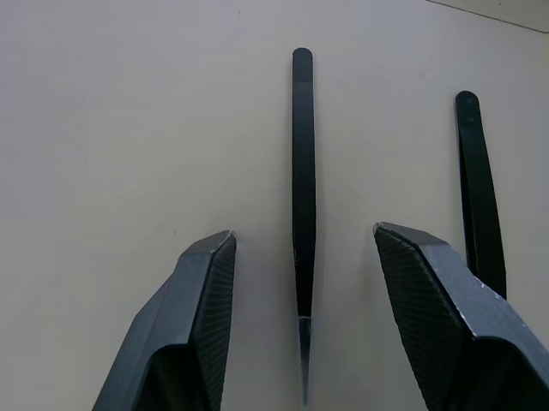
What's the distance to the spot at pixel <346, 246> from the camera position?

From the viewpoint of this photo, the spot at pixel <346, 246> is 113 millimeters away.

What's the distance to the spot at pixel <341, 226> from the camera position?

From the viewpoint of this photo, the spot at pixel <341, 226> is 116 millimeters away.

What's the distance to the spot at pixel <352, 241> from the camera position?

From the viewpoint of this photo, the spot at pixel <352, 241> is 114 millimeters away.

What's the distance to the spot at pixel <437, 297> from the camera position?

From the viewpoint of this photo, the spot at pixel <437, 297> is 63 millimeters away.

